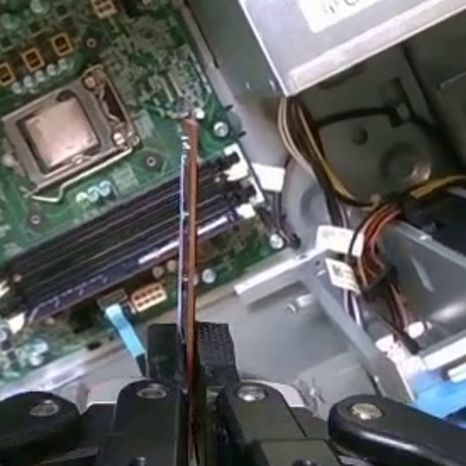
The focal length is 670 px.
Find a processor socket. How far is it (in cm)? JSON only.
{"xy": [75, 129], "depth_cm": 37.9}
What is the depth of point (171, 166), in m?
0.385
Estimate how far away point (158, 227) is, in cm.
38.2
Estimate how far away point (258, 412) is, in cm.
11.2
